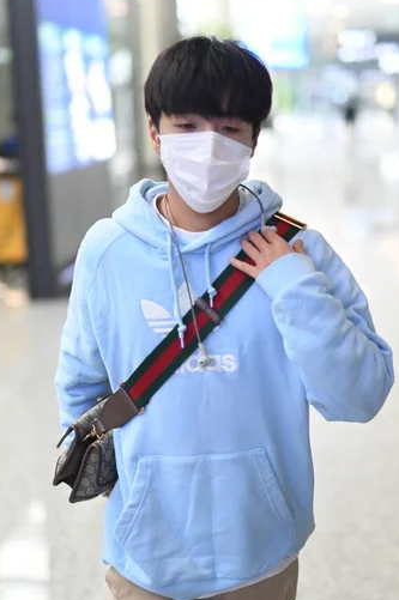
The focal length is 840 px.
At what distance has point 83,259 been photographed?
1.32 meters

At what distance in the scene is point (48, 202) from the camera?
20.1 ft

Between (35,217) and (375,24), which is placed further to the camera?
(375,24)

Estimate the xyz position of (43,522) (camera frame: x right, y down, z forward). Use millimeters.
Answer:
(-541, 774, 2923)

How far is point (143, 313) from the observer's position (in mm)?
1256

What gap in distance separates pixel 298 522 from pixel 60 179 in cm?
538

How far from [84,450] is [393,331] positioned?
13.1 feet

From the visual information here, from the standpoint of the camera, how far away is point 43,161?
607cm

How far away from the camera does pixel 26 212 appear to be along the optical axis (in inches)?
241

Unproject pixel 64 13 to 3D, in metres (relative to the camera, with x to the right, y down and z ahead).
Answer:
(-1.04, -2.20, 6.49)

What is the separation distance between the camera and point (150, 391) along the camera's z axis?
4.13 feet

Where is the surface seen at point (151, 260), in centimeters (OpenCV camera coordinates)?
(-7, -6, 126)

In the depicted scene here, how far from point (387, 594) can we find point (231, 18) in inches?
798

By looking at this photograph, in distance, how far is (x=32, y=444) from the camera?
3.63 m

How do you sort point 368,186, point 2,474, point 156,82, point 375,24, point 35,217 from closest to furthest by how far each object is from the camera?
point 156,82 < point 2,474 < point 35,217 < point 368,186 < point 375,24

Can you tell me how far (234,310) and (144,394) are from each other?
7.4 inches

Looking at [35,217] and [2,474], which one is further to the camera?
[35,217]

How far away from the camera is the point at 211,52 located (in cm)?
116

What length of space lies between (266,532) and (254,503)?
6 centimetres

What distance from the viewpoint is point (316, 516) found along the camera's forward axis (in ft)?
9.53

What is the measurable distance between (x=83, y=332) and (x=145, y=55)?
36.2ft

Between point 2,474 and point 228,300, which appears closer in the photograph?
point 228,300

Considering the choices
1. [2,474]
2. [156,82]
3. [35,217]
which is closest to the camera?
[156,82]
